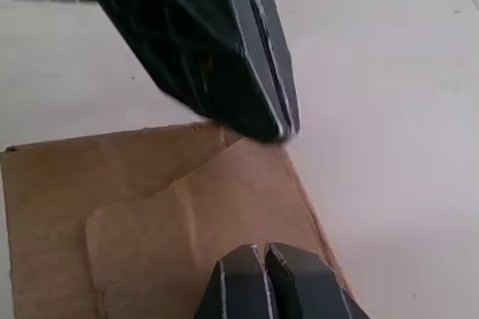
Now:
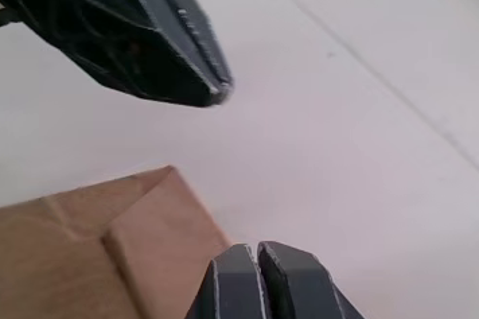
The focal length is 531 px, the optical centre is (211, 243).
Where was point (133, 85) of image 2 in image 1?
on the gripper
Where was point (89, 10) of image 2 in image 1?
on the gripper
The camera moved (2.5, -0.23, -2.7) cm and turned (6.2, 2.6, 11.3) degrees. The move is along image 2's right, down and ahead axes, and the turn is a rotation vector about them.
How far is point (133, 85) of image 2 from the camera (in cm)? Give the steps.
Same point in image 1: it moves with the camera, so can't triangulate
Depth by eye ≈ 11.9 cm
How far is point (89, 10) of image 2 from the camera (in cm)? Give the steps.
Same point in image 1: it moves with the camera, so can't triangulate
Depth by eye ≈ 11.1 cm
